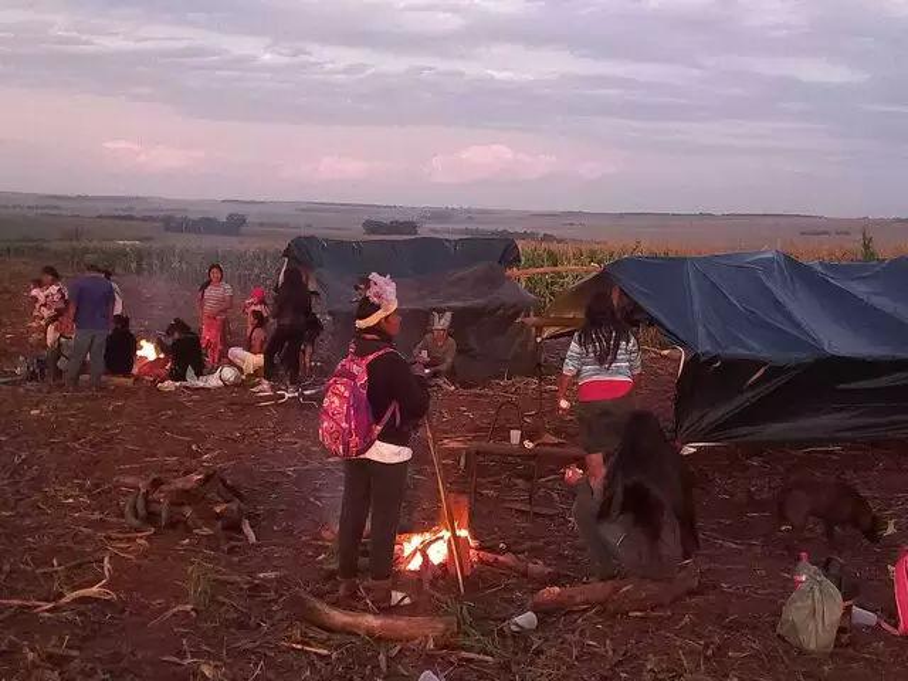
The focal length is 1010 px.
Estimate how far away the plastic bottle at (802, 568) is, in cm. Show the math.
Edge pixels: (805, 551), (796, 588)
Physical size: about 23.6 cm
Size in pixels = sqrt((805 - 796)^2 + (588 - 551)^2) = 38 px
Distance = focal length * physical size / size in pixels = 1010 * 23.6 / 38 = 627.3 cm
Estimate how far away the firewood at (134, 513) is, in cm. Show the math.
Edge pixels: (130, 494), (140, 527)
Physical size: about 27.9 cm
Size in pixels = sqrt((140 - 130)^2 + (527 - 494)^2) = 34 px
Distance = focal length * physical size / size in pixels = 1010 * 27.9 / 34 = 828.8 cm
